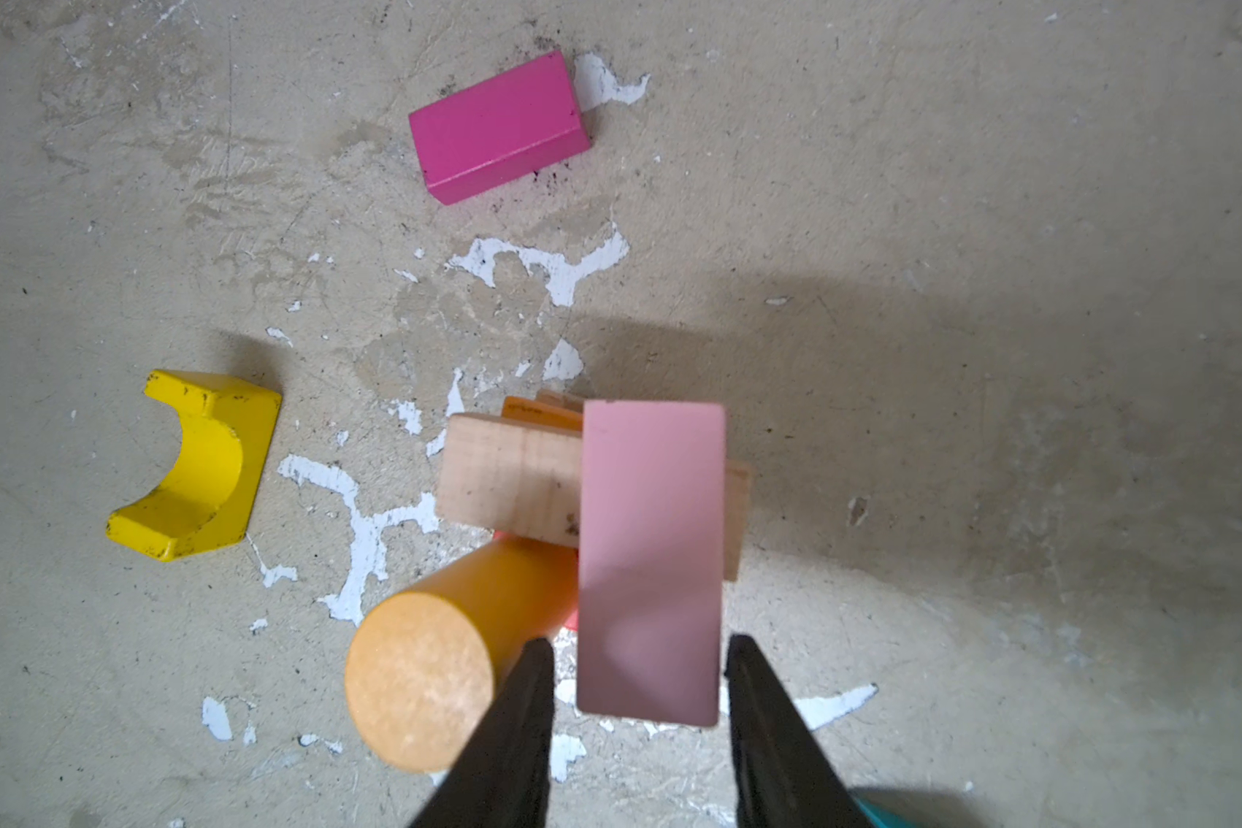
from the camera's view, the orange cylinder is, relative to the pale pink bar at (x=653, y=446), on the left.
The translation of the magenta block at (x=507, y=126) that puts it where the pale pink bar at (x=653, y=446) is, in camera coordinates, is 4.8 cm right, 9.6 cm down and 7.6 cm back.
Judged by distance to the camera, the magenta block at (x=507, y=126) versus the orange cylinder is farther.
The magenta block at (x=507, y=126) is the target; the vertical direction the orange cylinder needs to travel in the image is up.
